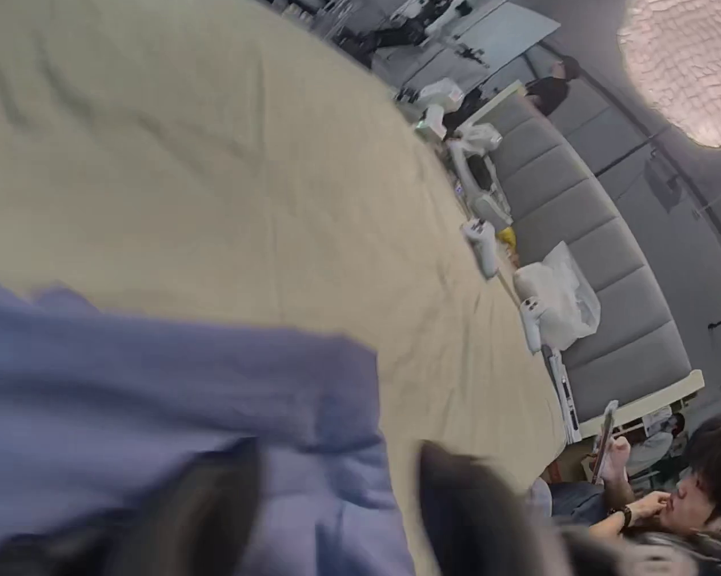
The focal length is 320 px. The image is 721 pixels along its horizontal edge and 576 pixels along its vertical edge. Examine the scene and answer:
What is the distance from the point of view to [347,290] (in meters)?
0.266

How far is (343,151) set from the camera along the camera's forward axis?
403 mm

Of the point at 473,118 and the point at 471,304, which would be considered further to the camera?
the point at 473,118

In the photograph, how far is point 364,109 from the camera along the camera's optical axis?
590mm

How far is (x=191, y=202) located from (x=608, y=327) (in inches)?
37.09

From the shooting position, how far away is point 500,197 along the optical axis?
2.602 feet

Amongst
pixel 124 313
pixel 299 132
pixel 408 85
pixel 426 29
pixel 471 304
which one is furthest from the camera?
pixel 408 85

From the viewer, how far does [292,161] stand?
0.302 meters

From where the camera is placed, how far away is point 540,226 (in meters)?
0.883

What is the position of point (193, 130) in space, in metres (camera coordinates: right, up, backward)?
(-0.133, 0.131, -0.222)

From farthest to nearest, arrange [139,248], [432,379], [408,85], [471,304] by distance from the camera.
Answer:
[408,85] → [471,304] → [432,379] → [139,248]

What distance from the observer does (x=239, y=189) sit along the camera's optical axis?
0.752 feet

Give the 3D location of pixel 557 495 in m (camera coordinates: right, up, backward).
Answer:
(0.532, -0.533, -0.635)

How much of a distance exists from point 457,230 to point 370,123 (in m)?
0.263

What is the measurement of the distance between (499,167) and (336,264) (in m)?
0.981

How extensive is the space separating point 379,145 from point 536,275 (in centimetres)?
52.2

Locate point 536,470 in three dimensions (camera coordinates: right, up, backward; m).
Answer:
(0.263, -0.261, -0.381)

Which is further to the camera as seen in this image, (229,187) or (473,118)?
(473,118)

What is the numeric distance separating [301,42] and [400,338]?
2.290 ft

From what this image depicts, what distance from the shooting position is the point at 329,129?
41.1cm

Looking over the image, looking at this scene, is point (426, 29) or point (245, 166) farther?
point (426, 29)

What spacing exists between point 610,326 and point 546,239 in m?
0.315

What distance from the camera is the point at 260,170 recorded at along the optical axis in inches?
10.24
